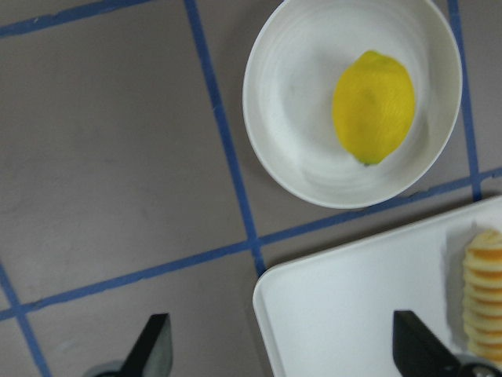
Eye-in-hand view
(1) Cutting the print down the middle and keeping only the right piece, would you still have most of the lemon?
Solution: yes
(2) If an object at the centre and the lemon were listed from left to right, would the lemon be listed after or before the centre object?
Solution: after
